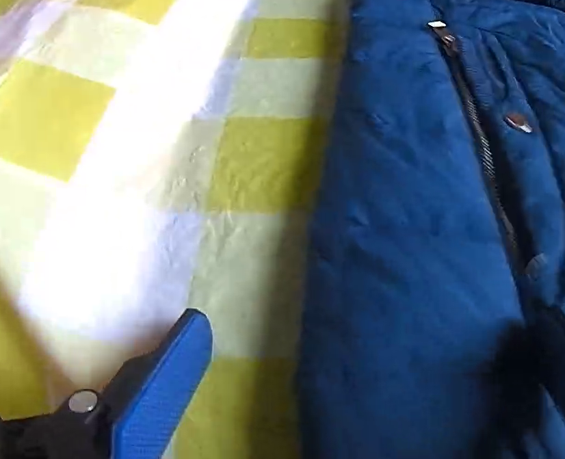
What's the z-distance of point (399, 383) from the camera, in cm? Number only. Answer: 10.4
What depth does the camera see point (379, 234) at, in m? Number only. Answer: 0.133
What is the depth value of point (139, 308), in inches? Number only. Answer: 5.5
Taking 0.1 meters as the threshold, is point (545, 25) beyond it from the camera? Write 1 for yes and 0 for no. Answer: 1
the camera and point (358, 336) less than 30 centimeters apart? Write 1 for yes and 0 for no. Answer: 1
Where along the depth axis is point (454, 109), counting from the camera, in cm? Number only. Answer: 17.2
